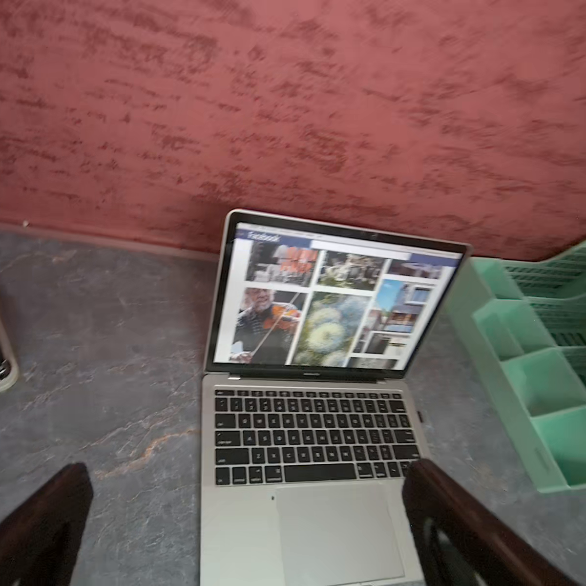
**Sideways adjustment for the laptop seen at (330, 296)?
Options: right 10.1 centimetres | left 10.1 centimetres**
right 10.1 centimetres

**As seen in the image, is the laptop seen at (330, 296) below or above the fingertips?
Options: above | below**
above

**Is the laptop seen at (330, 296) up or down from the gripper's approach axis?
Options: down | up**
down

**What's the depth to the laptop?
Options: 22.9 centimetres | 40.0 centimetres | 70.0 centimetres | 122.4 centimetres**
40.0 centimetres

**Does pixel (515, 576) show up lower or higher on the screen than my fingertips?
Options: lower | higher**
lower

